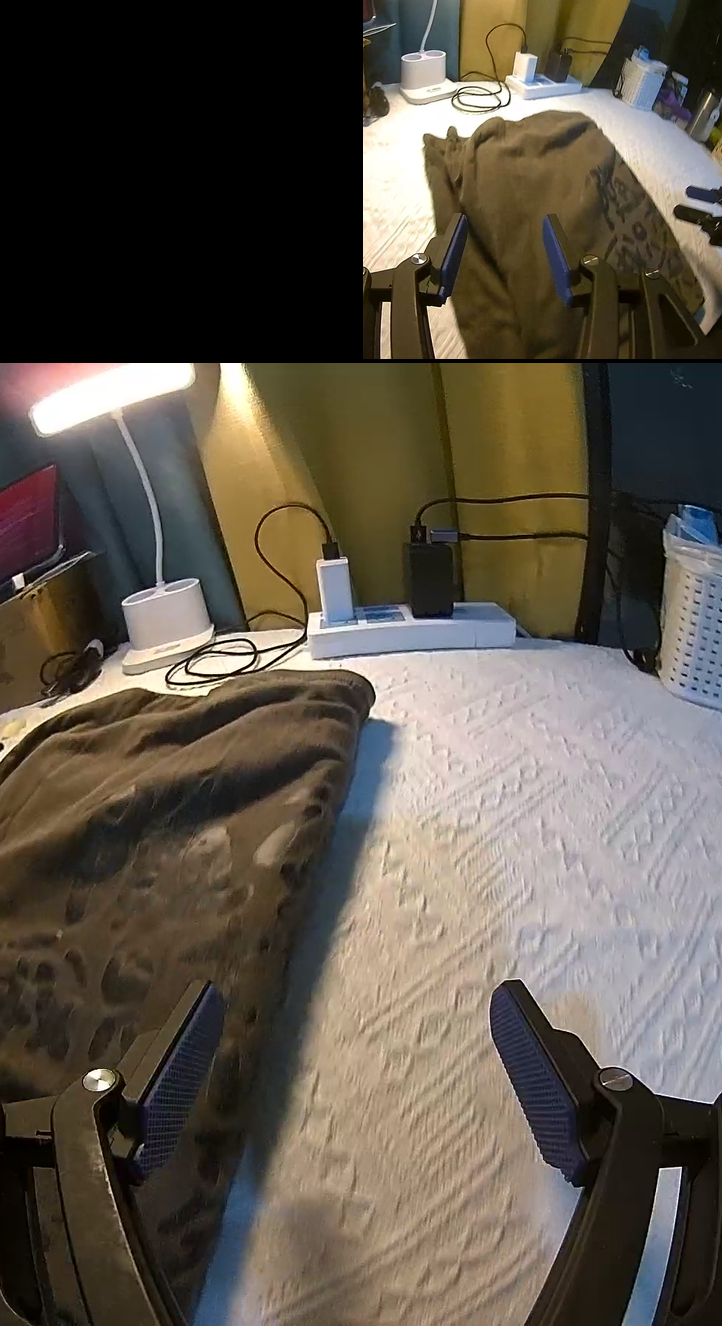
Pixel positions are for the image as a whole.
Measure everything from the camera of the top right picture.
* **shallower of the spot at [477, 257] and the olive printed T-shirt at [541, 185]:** the spot at [477, 257]
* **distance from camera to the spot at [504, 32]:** 337 mm
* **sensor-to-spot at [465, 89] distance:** 375 mm
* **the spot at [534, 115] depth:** 307 mm
